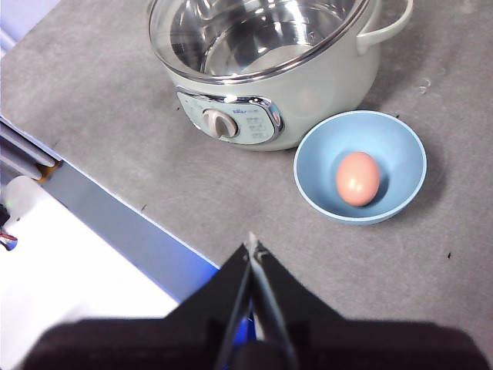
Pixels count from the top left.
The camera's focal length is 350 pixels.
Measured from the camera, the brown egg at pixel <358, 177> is thirty-four centimetres away.
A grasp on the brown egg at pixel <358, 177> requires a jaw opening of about four centimetres.
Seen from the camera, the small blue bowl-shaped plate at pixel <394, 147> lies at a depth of thirty-five centimetres.
